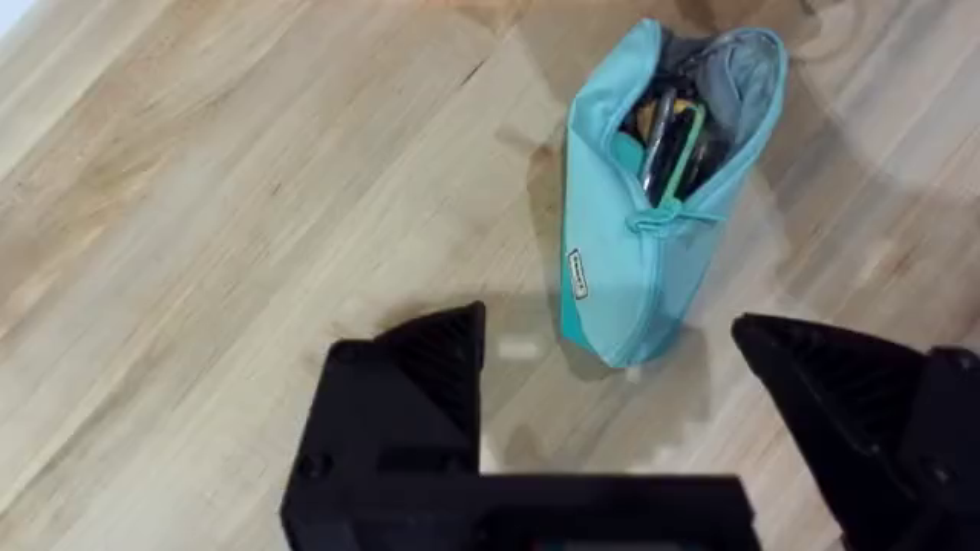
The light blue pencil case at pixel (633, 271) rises 4 inches from the table.
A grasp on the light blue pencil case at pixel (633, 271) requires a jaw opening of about 4 inches.
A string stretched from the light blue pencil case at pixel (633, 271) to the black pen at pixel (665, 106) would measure 5 inches.
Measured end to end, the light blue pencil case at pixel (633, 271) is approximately 9 inches.
